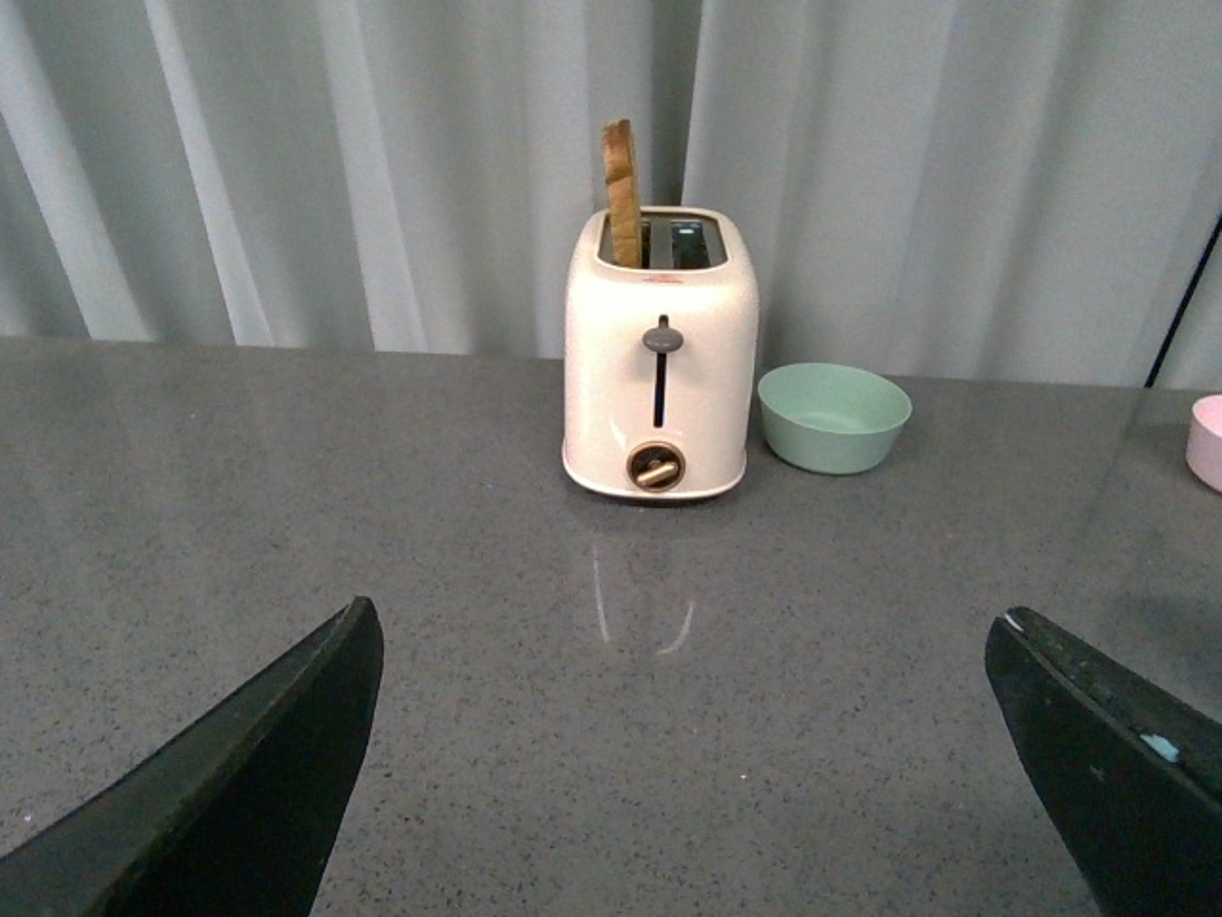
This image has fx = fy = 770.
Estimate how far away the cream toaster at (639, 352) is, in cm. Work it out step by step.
True span ≈ 12.3 cm
Edges: (566, 350), (753, 356)
Apparent span = √((753 - 566)² + (356 - 350)²) = 187 px
Depth = focal length · true span / apparent span = 770 · 12.3 / 187 = 50.6 cm
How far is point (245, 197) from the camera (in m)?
0.70
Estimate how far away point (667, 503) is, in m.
0.56
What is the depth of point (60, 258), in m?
0.77
